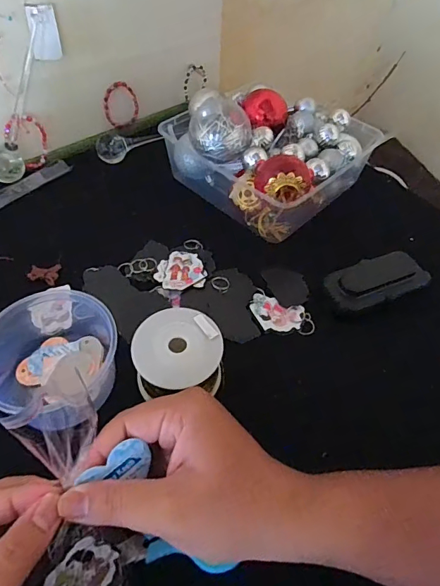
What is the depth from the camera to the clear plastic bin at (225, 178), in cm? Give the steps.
Edges: (157, 131), (386, 138)
Physical size across the line of sight ~ 27.1 cm
Size in pixels = sqrt((386 - 157)**2 + (138 - 131)**2) = 229 px
Focal length ~ 420 px
Distance from the camera = focal length * physical size / size in pixels = 420 * 27.1 / 229 = 49.7 cm
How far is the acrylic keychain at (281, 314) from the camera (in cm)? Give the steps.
Edges: (249, 306), (314, 330)
Physical size across the line of sight ~ 6.5 cm
Size in pixels = sqrt((314 - 249)**2 + (330 - 306)**2) = 69 px
Distance from the camera = focal length * physical size / size in pixels = 420 * 6.5 / 69 = 39.6 cm
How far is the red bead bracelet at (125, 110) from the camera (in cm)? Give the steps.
Edges: (121, 81), (121, 129)
Physical size across the line of sight ~ 6.7 cm
Size in pixels = 129 - 81 = 48 px
Distance from the camera = focal length * physical size / size in pixels = 420 * 6.7 / 48 = 58.6 cm
